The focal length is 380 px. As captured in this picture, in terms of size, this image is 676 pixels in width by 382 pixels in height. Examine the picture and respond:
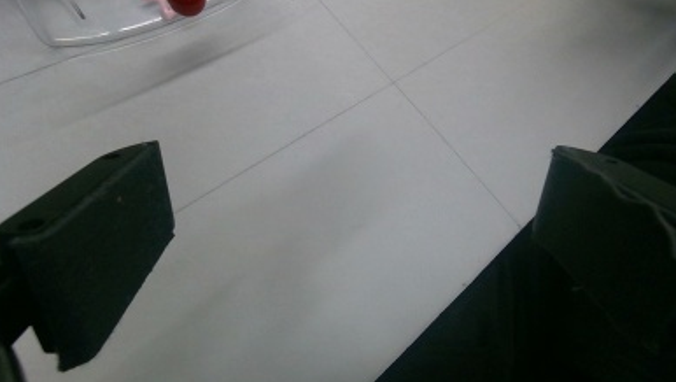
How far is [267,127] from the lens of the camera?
0.623ft

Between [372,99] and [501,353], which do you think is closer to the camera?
[501,353]

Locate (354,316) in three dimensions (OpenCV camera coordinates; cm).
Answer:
(0.7, 5.5, 16.6)

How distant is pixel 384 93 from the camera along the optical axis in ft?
0.713

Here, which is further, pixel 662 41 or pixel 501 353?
pixel 662 41

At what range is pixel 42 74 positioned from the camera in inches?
6.68

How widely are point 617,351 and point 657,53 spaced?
0.804 ft

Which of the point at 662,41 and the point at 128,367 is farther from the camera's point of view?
the point at 662,41

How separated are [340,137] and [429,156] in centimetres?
5.1

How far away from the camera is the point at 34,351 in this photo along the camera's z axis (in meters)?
0.126

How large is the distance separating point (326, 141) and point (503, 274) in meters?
0.112

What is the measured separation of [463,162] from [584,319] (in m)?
0.100

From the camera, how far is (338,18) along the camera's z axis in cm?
23.1

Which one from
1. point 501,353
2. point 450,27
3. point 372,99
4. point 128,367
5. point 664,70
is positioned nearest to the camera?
point 128,367

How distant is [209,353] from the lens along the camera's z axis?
14.5 cm

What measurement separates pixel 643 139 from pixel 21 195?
0.355m

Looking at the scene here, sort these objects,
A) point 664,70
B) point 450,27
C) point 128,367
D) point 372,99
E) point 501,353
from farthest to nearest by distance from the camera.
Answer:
point 664,70 > point 450,27 > point 372,99 > point 501,353 > point 128,367

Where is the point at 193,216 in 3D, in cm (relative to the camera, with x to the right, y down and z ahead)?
(-6.3, 1.1, 16.4)

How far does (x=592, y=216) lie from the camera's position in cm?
7.0

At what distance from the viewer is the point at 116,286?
0.232 ft

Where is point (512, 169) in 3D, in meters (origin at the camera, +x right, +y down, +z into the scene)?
(0.100, -0.013, 0.221)

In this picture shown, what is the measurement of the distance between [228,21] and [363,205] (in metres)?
0.126

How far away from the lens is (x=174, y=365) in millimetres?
140
